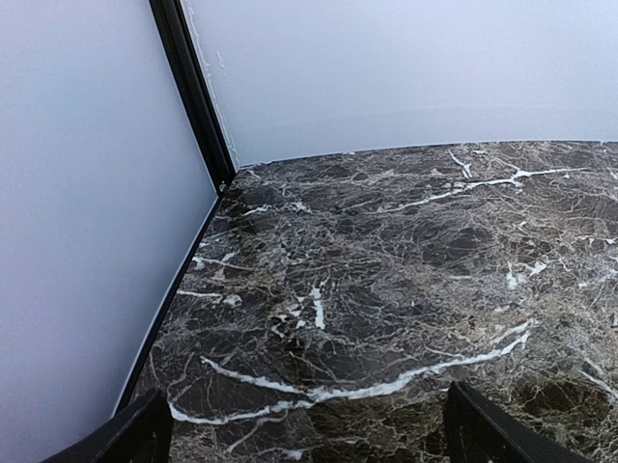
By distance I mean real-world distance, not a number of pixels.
> Straight-line distance, the spot at pixel 151,316 to the spot at pixel 457,175? A rough figure will do. Tell me briefly.
approx 36 cm
> The spot at pixel 207,75 vs the spot at pixel 501,55: is the first one nearer the camera? Return a boolean.
False
> How far away from the viewer does the spot at pixel 151,316 sit? A rough figure will do. Answer in a sentence.
It's 31 cm away.
> Is the spot at pixel 123,449 more in the foreground than the spot at pixel 457,175? Return a boolean.
True
> What's the range from the camera to the spot at pixel 548,22? A rough figure will do. Answer in a sentence.
The depth is 29 cm.
> distance from camera to the spot at pixel 334,199? A rough figure will do. Tell me briefly.
34 cm, roughly.
